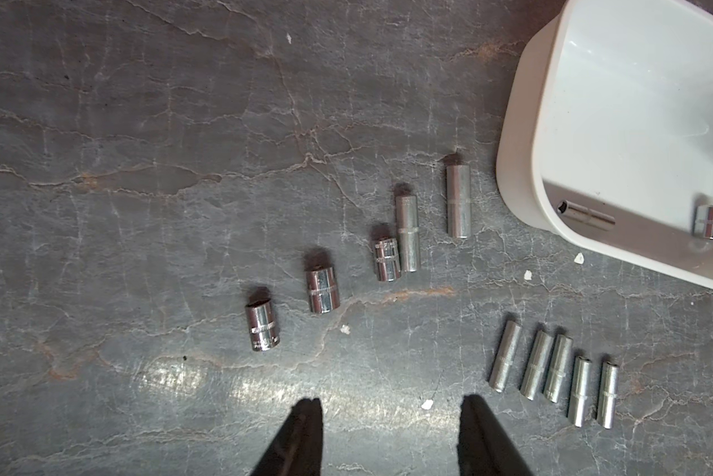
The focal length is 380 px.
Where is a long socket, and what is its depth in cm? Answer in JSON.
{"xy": [541, 347], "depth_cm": 28.4}
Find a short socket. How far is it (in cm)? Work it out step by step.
Location: (259, 311)
Endpoints: (258, 301), (267, 350)
Size in the image = √((267 − 258)² + (350 − 301)²) = 50 px
True size ≈ 2.9 cm
Depth = focal length × true size / size in the image = 380 × 2.9 / 50 = 22.0 cm
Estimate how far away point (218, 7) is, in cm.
23.5
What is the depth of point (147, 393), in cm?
22.3
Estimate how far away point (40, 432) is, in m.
0.21
